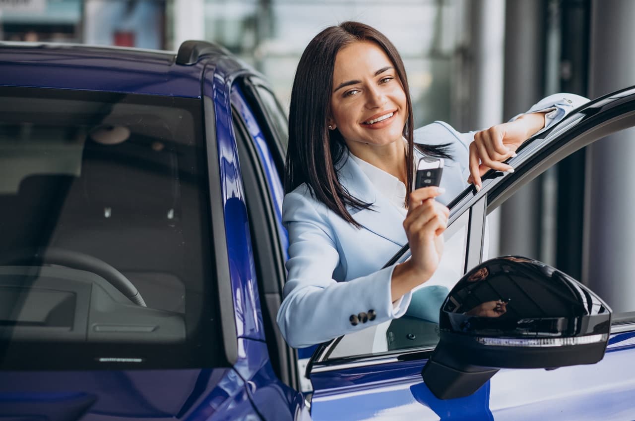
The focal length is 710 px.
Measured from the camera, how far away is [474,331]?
1.03m

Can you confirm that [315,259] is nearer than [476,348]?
No

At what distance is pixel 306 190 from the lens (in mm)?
1416

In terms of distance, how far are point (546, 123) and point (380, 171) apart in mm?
363

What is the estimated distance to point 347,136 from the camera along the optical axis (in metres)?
1.40

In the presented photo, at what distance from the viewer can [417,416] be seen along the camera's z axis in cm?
117

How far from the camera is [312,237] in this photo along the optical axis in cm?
134

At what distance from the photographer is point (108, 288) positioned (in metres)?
1.41

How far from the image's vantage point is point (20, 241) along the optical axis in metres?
1.53

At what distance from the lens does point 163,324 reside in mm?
1296

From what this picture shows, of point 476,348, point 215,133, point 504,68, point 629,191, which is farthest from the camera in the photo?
point 504,68

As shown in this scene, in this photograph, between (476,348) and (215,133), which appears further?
(215,133)

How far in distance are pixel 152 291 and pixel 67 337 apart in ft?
0.65

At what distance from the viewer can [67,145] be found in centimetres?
204

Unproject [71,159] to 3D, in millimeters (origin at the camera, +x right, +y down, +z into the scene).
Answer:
(-802, -166, 2297)

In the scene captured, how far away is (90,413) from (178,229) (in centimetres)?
49

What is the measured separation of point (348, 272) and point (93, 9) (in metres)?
8.53

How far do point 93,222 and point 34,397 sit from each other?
23.5 inches

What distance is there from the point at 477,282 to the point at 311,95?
0.53 metres

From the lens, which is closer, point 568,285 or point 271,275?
point 568,285

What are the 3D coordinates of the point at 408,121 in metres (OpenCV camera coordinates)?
(0.19, -0.19, 1.49)

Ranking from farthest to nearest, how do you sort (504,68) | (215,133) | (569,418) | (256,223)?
1. (504,68)
2. (256,223)
3. (215,133)
4. (569,418)

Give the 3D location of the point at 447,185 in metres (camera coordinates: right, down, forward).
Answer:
(0.28, -0.05, 1.51)
